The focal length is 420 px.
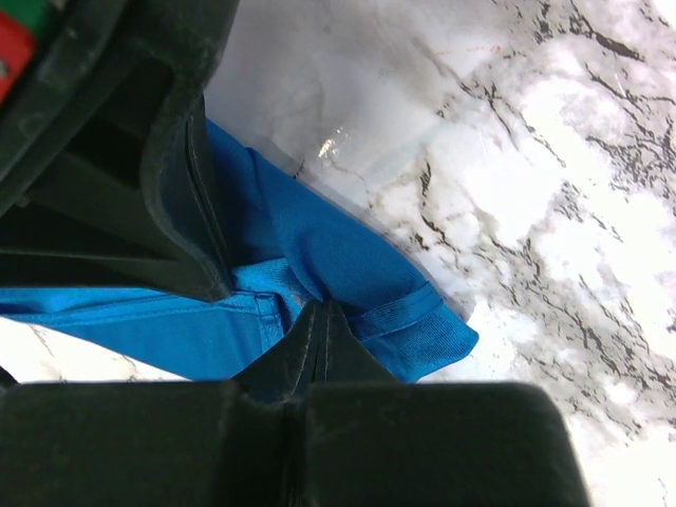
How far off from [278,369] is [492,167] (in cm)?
8.7

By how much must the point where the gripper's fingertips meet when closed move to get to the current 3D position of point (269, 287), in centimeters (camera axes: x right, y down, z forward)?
(-2.0, -0.8, 0.1)

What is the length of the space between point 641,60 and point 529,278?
67 millimetres

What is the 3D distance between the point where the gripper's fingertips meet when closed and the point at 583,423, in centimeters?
10.4

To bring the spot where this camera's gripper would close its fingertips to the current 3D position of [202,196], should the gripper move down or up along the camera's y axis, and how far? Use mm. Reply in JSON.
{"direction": "up", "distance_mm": 35}

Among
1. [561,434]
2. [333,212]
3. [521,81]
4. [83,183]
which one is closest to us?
[561,434]

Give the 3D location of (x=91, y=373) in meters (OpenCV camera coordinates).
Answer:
(-0.128, 0.060, 0.211)

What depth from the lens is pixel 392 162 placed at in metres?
0.132

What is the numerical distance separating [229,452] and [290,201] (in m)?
0.107

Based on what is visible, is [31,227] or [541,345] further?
[541,345]

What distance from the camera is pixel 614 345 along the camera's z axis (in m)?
0.137

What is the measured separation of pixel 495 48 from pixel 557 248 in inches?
2.46

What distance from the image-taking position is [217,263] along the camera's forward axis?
0.126 m

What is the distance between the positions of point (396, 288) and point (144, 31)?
0.355 feet

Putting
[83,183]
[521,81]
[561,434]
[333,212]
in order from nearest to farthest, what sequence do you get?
[561,434] < [83,183] < [521,81] < [333,212]

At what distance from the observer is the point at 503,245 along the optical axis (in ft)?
0.437

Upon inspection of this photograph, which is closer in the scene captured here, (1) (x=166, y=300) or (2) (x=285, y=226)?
(2) (x=285, y=226)

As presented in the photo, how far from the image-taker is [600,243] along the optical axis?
125 millimetres

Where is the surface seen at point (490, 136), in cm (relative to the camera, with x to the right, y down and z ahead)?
(4.4, -3.5, 12.2)

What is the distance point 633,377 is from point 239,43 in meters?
0.170

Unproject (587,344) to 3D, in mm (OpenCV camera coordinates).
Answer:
(84, 30, 139)

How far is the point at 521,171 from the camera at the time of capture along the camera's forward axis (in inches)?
4.85

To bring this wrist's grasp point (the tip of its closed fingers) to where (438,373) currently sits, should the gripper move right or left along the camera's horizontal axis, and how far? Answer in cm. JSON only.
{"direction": "right", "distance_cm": 4.3}

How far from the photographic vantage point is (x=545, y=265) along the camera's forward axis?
0.434 feet

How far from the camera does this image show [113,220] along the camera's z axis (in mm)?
100

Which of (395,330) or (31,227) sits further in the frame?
(395,330)

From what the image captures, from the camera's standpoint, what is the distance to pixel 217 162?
0.139 m
